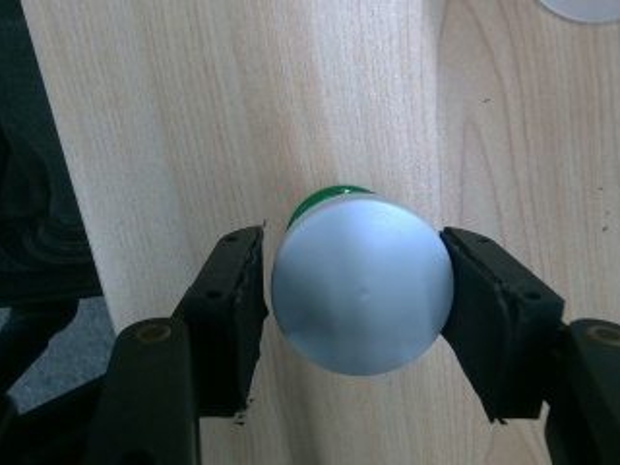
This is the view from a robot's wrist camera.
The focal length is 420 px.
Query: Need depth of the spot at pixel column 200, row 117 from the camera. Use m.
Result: 0.136 meters.
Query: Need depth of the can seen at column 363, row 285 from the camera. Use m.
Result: 0.085 meters.
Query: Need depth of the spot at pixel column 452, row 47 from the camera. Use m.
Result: 0.132 meters.
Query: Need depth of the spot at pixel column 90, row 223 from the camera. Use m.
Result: 0.143 meters.
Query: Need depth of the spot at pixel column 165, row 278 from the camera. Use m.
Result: 0.146 meters.
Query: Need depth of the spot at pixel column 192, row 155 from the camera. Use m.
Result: 0.139 meters.
